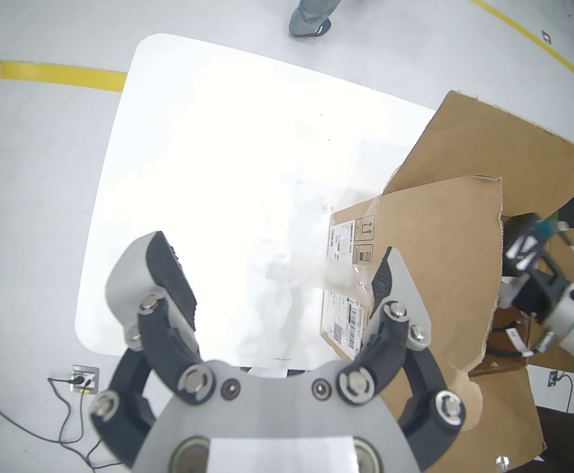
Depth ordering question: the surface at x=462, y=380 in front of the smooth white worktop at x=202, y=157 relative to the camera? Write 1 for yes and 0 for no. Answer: 1
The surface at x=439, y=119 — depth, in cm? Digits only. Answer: 19.5
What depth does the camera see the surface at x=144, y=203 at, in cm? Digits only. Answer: 36.6
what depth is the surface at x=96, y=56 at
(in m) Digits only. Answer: 0.901
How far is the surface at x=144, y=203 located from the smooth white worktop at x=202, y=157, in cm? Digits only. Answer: 13.0
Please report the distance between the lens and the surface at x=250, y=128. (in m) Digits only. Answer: 0.403
